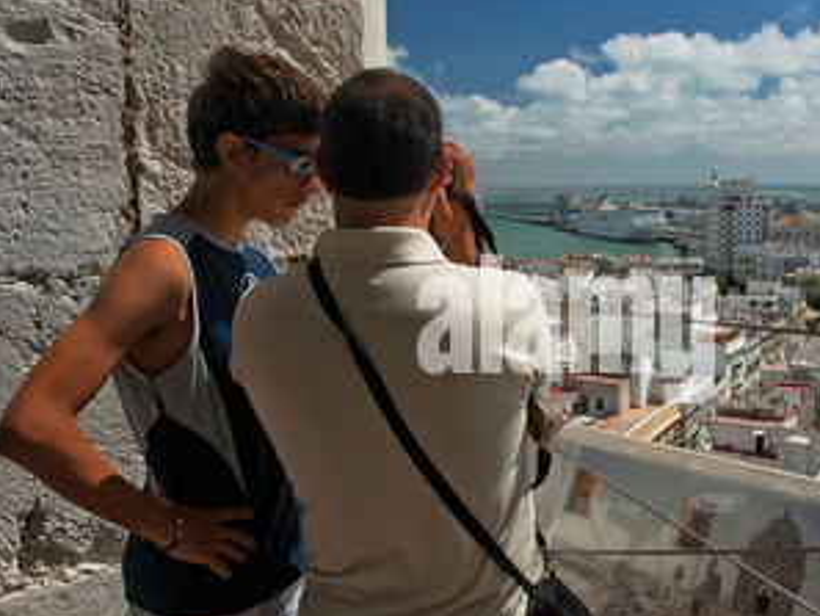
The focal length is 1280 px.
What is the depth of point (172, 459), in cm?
205.4
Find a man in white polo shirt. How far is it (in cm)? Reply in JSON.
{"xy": [360, 484], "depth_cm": 188.8}
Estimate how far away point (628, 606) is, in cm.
248.1
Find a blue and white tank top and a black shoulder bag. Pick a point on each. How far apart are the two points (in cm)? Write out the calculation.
Blue and white tank top: pixel (208, 443), depth ~ 205.7 cm
Black shoulder bag: pixel (542, 595), depth ~ 201.0 cm
Difference across the image ~ 58.5 cm
Depth difference = 205.7 - 201.0 = 4.7 cm
Distance = sqrt(difference across the image**2 + depth difference**2) = sqrt(58.5**2 + 4.7**2) = 58.7 cm
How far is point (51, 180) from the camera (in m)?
2.575
